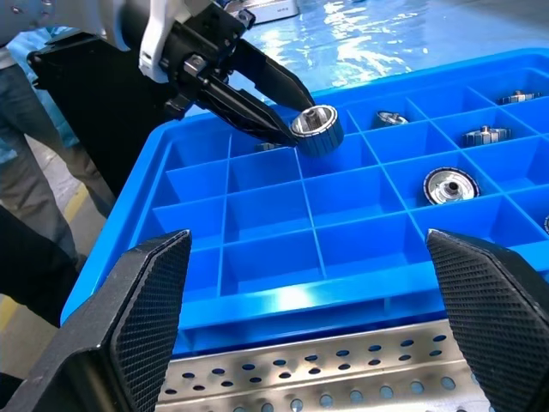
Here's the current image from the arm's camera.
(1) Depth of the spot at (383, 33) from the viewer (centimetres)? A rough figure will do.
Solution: 59 centimetres
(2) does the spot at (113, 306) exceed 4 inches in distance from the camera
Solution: no
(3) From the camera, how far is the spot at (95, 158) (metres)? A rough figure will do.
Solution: 0.90 metres
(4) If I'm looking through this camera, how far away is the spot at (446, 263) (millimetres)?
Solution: 94 millimetres
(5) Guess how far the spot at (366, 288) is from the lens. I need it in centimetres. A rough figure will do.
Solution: 14 centimetres
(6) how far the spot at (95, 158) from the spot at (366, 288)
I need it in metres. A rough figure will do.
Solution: 0.92 metres
